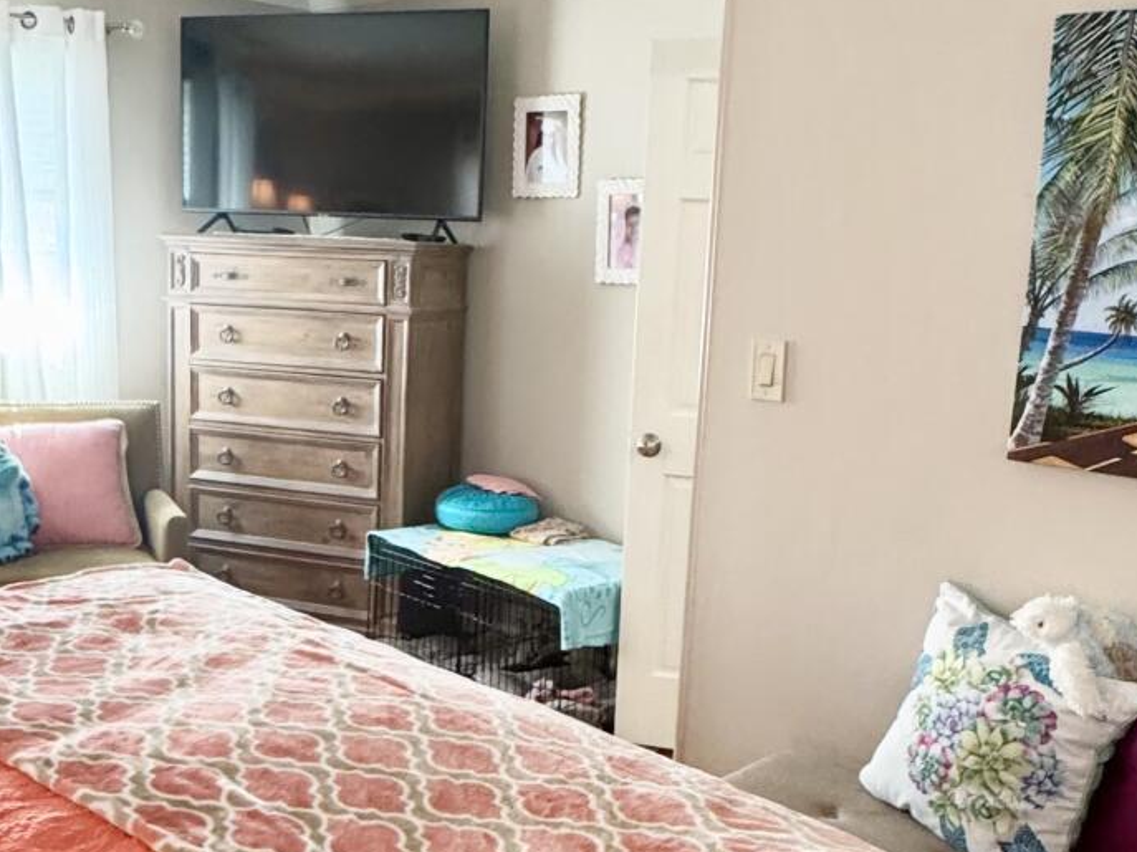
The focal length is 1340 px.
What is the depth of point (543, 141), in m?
4.689
